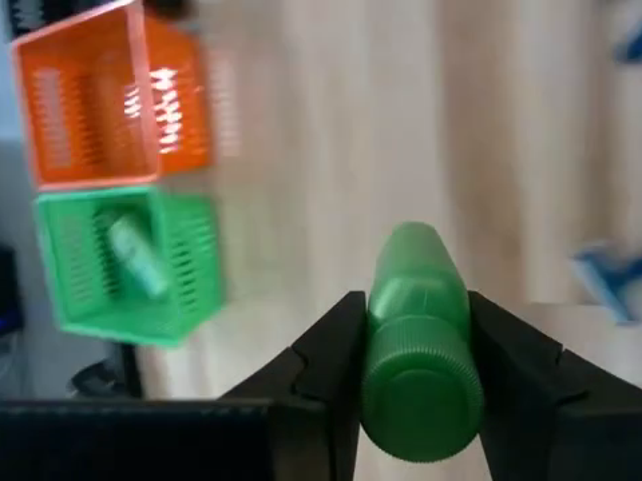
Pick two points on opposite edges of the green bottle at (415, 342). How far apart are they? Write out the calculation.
Physical span: about 1.8 cm
Edges: (369, 342), (468, 342)
Apparent span = 468 - 369 = 99 px
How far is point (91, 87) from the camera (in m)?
0.36
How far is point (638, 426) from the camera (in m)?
0.04
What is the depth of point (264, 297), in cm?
32.6
